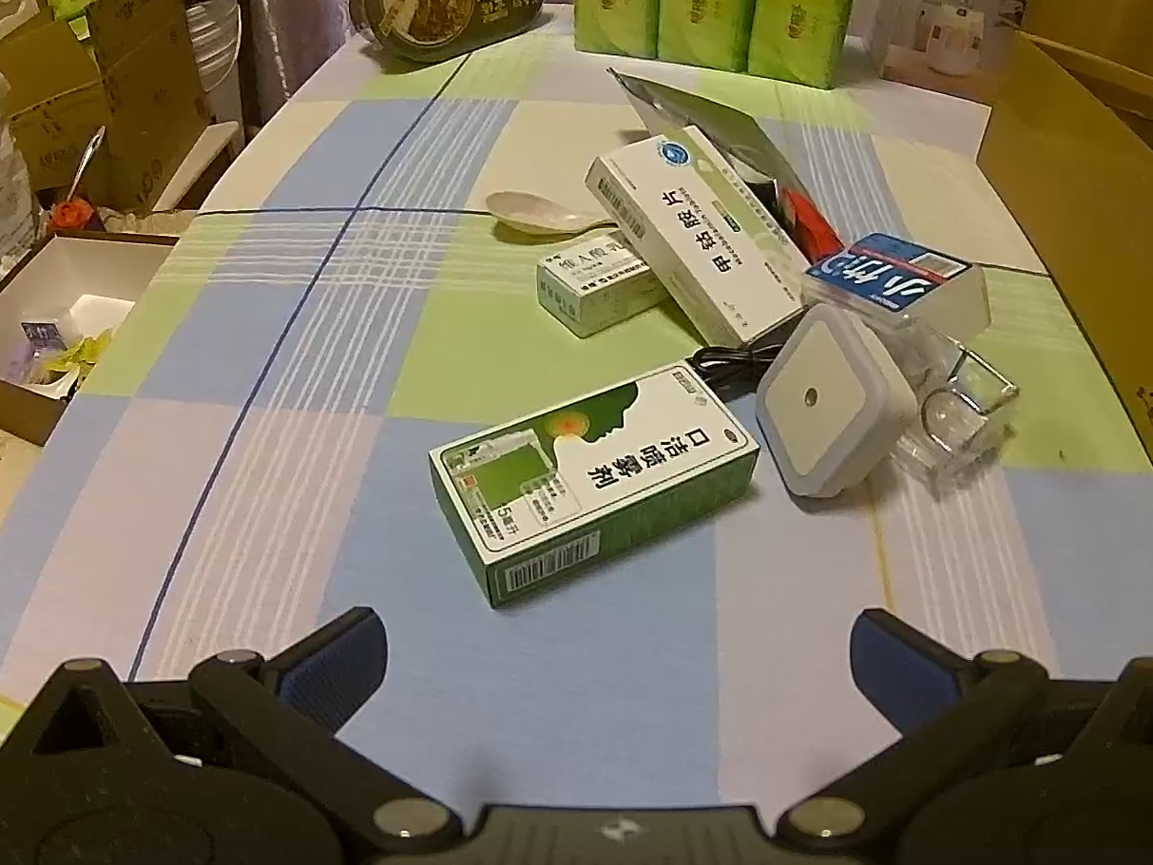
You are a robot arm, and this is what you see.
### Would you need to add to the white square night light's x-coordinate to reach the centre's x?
no

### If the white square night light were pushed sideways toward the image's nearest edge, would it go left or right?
right

